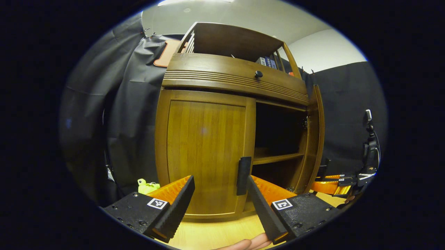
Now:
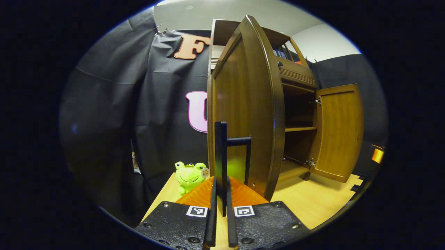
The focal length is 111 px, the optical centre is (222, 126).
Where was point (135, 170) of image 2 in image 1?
[109, 177]
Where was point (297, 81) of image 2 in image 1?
[282, 97]
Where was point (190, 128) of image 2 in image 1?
hidden
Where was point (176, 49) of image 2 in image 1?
[157, 56]
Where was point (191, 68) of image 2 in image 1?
hidden
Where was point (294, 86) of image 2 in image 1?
[274, 104]
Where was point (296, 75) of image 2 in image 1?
[281, 89]
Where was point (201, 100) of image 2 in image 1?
hidden
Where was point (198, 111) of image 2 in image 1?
hidden
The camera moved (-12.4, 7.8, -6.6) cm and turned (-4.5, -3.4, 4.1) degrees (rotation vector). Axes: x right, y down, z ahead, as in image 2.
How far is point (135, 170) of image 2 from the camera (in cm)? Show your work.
Same point in image 1: (109, 177)
Lens distortion: too large to triangulate
Depth: about 43.0 cm
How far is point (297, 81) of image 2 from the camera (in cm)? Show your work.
Same point in image 1: (282, 97)
Lens distortion: too large to triangulate
Depth: about 37.3 cm
